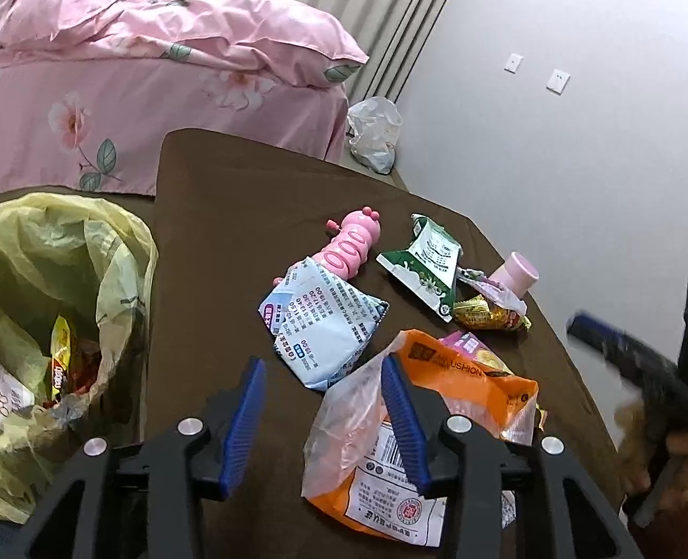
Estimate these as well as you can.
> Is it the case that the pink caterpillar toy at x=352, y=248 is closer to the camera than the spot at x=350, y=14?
Yes
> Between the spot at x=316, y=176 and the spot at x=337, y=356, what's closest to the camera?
The spot at x=337, y=356 is closer to the camera.
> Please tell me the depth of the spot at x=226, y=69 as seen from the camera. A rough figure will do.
Roughly 40 centimetres.
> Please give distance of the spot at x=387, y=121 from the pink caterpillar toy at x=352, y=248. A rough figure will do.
Roughly 173 centimetres in a straight line.
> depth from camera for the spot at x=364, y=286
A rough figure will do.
The depth is 28 centimetres.
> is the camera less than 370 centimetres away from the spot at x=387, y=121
Yes
